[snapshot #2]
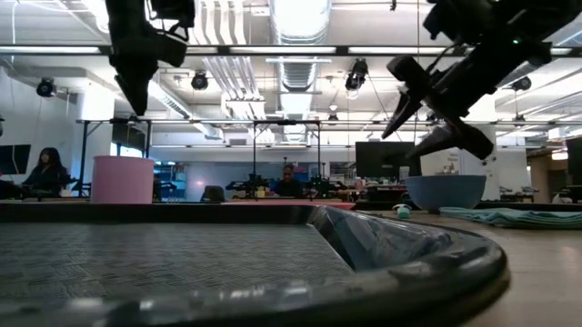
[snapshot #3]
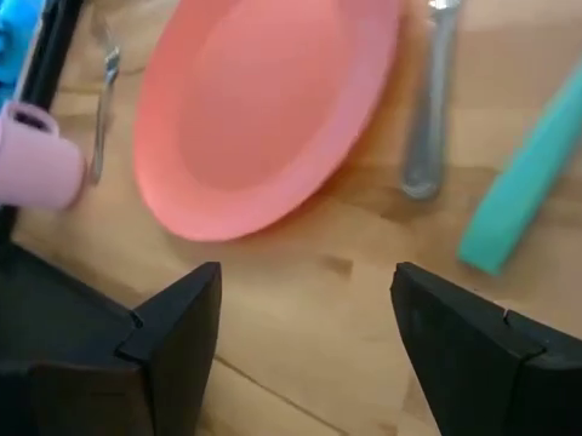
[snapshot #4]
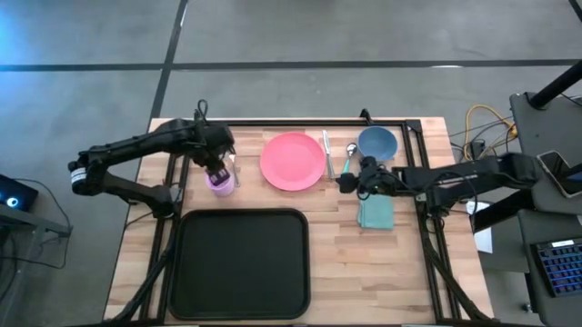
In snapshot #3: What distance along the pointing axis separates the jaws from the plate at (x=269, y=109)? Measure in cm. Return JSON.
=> {"value_cm": 19.8}
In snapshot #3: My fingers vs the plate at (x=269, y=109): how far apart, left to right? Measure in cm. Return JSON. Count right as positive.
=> {"right_cm": -1.7}
